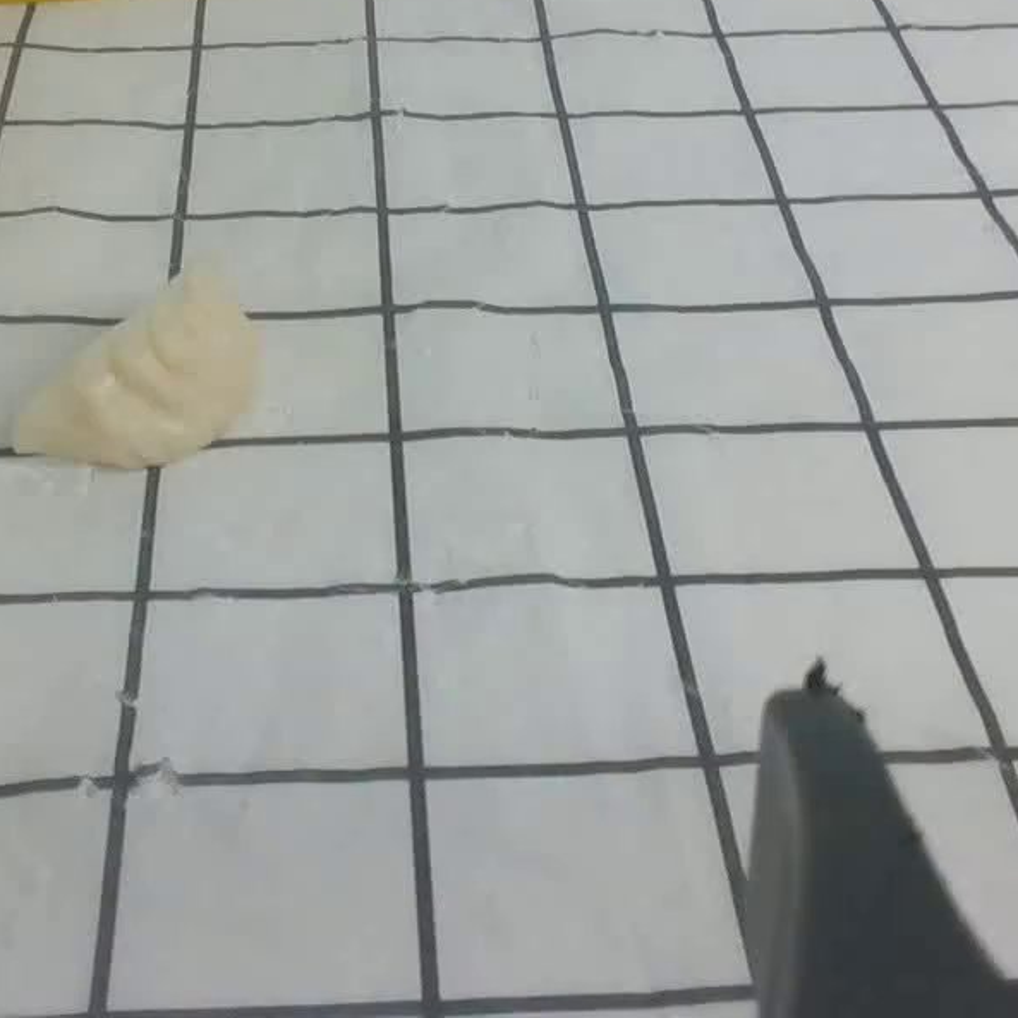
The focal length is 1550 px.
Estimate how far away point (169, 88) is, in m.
0.403
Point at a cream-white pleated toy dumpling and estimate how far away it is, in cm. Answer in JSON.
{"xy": [153, 388], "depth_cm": 29.6}
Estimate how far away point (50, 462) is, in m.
0.304
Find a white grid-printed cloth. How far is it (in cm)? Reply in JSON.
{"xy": [795, 165], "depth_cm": 36.7}
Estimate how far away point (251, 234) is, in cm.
35.6
